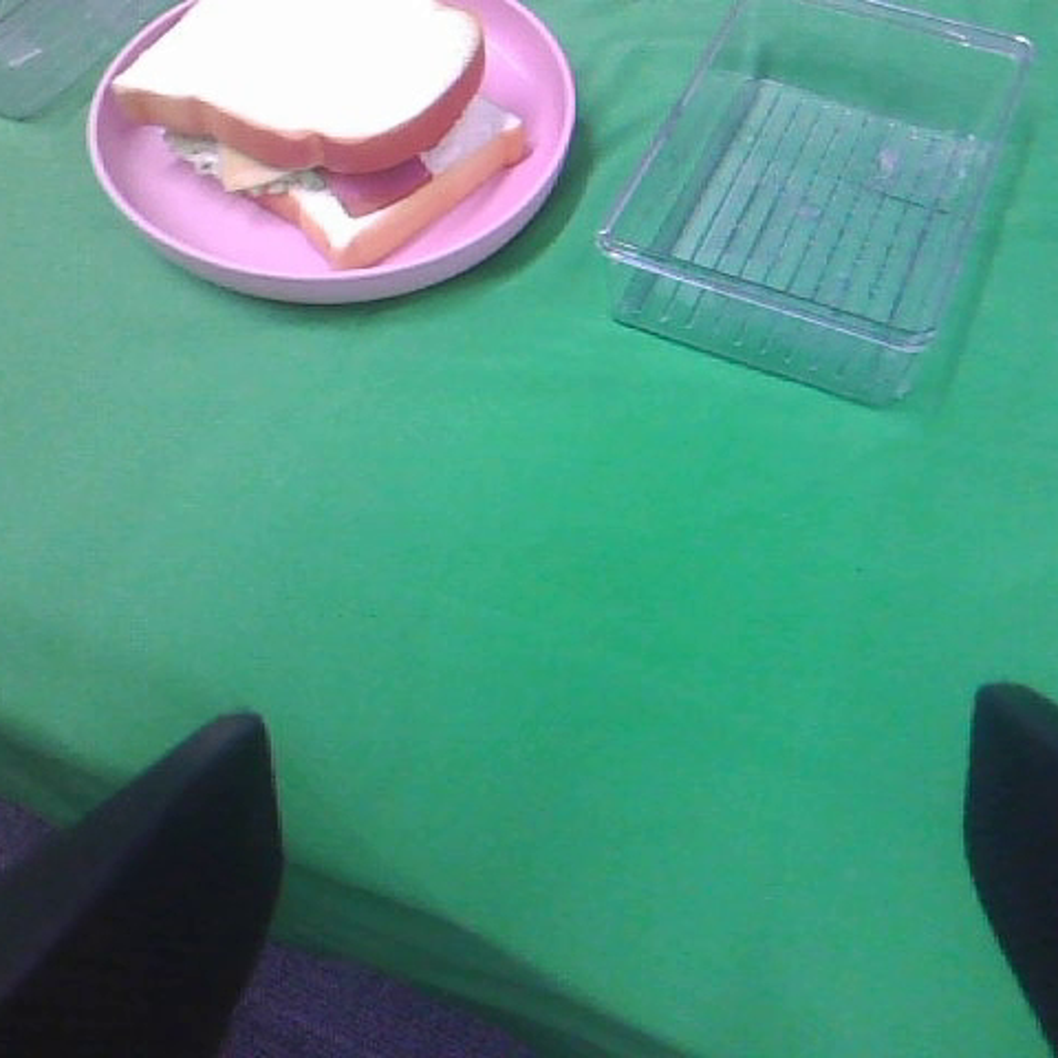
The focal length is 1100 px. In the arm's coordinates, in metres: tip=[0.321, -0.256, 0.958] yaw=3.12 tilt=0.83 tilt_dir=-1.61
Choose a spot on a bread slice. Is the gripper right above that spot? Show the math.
Bread slice: pixel (344, 87)
Spot straight below the gripper: (570, 951)
Error right in the image: about -0.095 m
Error up in the image: about 0.322 m
Image right, in the arm's axes = (cos(yaw), sin(yaw)) = (cos(3.12), sin(3.12)) = (-1.000, 0.022)
Image up, in the arm's axes = (-sin(yaw), cos(yaw)) = (-0.022, -1.000)
Move = error right * image right + error up * image up = -0.095 * (-1.000, 0.022) + 0.322 * (-0.022, -1.000) = (0.088, -0.324) m
Goal = tip + move = (0.321, -0.256) + (0.088, -0.324) = (0.409, -0.580) m
Length of the move = sqrt(0.088^2 + (-0.324)^2) = 0.336 m
Lined up (within 0.02 m)? 0.336 >= 0.02, so no
